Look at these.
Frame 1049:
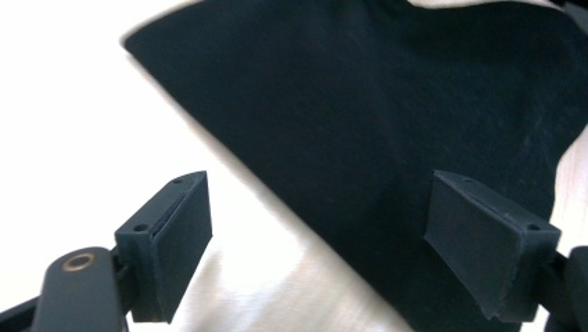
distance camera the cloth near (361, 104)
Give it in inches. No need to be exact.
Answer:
7
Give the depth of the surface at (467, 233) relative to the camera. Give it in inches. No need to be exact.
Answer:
3
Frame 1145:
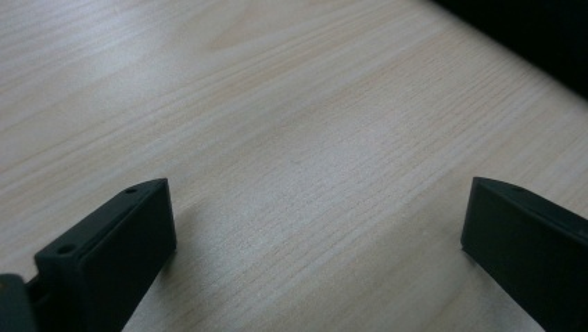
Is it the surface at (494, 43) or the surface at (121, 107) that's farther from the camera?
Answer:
surface at (494, 43)
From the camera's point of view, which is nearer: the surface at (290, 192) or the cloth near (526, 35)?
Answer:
surface at (290, 192)
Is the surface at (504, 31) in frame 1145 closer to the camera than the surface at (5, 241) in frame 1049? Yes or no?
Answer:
no
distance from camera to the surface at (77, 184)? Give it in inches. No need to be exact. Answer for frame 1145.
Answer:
4
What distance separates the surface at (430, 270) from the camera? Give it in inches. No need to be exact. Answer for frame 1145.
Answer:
4
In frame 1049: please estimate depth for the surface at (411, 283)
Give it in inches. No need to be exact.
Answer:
5
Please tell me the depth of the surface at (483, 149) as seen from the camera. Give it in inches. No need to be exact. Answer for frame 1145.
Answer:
5
